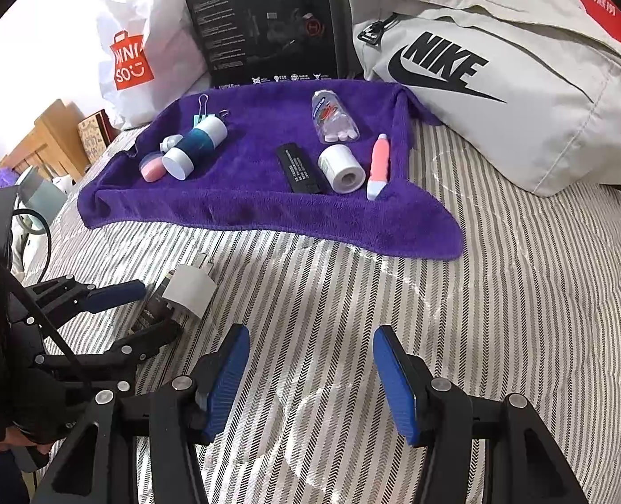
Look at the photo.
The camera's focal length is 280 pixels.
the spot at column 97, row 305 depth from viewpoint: 15 cm
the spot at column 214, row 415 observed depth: 7 cm
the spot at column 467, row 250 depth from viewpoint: 17 cm
